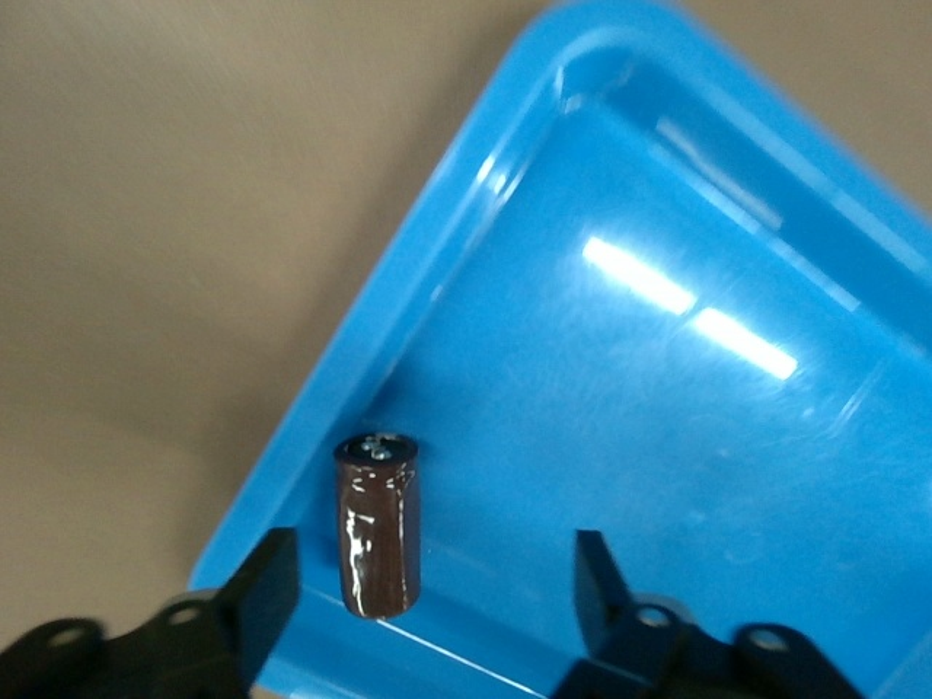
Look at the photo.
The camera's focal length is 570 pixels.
range to the brown electrolytic capacitor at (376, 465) from gripper tips: 0.04 meters
